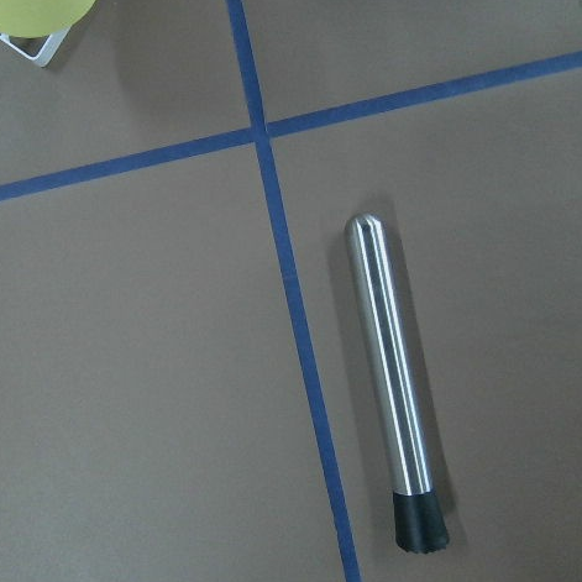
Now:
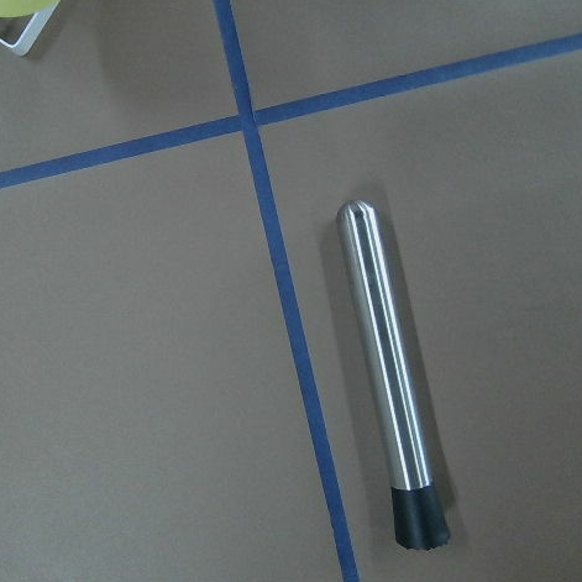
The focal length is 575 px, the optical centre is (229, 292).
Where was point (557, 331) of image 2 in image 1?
[560, 344]
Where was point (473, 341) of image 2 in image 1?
[477, 352]
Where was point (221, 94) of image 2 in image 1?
[235, 107]
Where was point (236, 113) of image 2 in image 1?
[249, 125]
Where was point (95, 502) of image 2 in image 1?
[108, 498]
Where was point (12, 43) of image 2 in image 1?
[34, 55]
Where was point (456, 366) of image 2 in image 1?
[459, 376]
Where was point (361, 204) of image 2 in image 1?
[369, 218]
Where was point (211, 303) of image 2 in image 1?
[222, 310]
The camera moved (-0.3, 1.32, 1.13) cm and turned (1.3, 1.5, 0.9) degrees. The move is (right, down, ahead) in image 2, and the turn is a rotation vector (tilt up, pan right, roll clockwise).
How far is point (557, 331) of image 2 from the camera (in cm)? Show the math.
Same point in image 1: (560, 344)
Lens distortion: small
Corrected for the turn = (560, 344) rotated by (-1.3, -1.5, -0.9) degrees = (542, 351)
Shift in y = 351 − 331 = 20 px
Pixels from centre = 351 − 292 = 59 px
Depth = (focal length × move down − pixels from centre × move ahead) / shift = (575 × 1.32 − 59 × 1.13) / 20 = (759 − 66.67) / 20 = 692.33 / 20 = 34.6 cm
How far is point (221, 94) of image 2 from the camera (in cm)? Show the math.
Same point in image 1: (235, 107)
Lens distortion: small
Corrected for the turn = (235, 107) rotated by (-1.3, -1.5, -0.9) degrees = (217, 121)
Shift in y = 121 − 94 = 27 px
Pixels from centre = 121 − 292 = -171 px
Depth = (focal length × move down − pixels from centre × move ahead) / shift = (575 × 1.32 − (-171) × 1.13) / 27 = (759 − (-193.23)) / 27 = 952.23 / 27 = 35.3 cm
